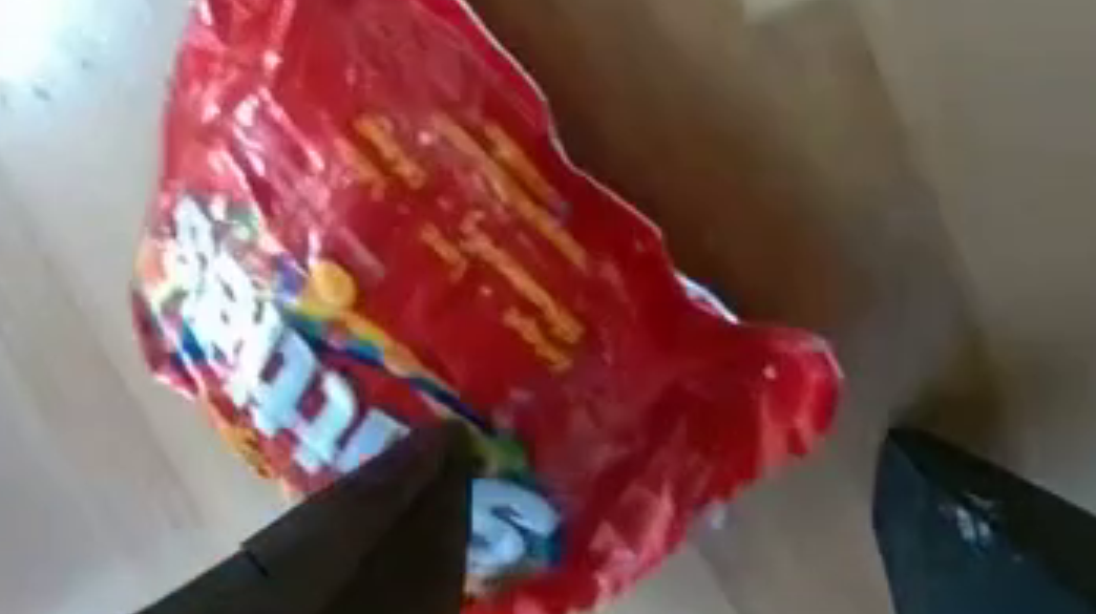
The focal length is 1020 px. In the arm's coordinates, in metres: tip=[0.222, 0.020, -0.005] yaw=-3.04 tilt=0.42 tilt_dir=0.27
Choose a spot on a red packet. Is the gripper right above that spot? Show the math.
Red packet: at (442, 388)
Spot straight below the gripper: (686, 476)
Error right in the picture ~ -0.023 m
Error up in the picture ~ 0.011 m
Picture right, in the arm's axes = (cos(yaw), sin(yaw)) = (cos(-3.04), sin(-3.04)) = (-0.995, -0.101)
Picture up, in the arm's axes = (-sin(yaw), cos(yaw)) = (0.101, -0.995)
Move = error right * picture right + error up * picture up = -0.023 * (-0.995, -0.101) + 0.011 * (0.101, -0.995) = (0.024, -0.009) m
Target = tip + move = (0.222, 0.020) + (0.024, -0.009) = (0.246, 0.011) m
Distance to move = sqrt(0.024**2 + (-0.009)**2) = 0.026 m
Lined up (within 0.02 m)? 0.026 >= 0.02, so no
